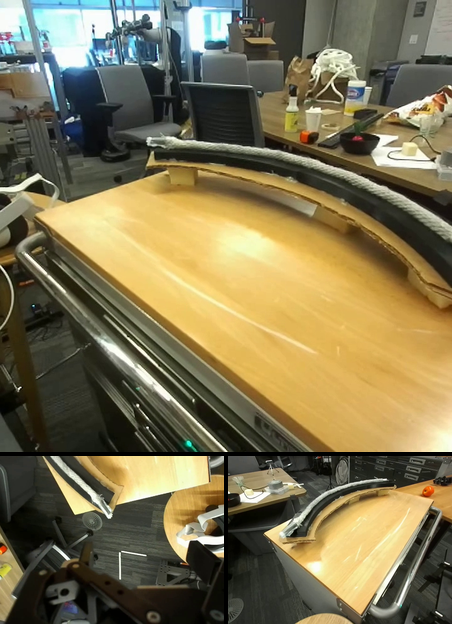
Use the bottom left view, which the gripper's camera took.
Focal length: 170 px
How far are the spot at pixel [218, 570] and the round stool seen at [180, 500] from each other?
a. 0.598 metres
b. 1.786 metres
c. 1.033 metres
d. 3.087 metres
a

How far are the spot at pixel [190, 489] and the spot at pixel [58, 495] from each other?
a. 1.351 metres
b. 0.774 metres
a

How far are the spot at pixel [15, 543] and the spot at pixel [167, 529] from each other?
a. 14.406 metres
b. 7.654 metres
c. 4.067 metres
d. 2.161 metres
d

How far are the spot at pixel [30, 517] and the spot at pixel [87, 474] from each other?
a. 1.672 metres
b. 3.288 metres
a

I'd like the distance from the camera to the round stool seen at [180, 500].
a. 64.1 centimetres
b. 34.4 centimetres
a

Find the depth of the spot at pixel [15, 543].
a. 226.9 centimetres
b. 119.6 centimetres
a

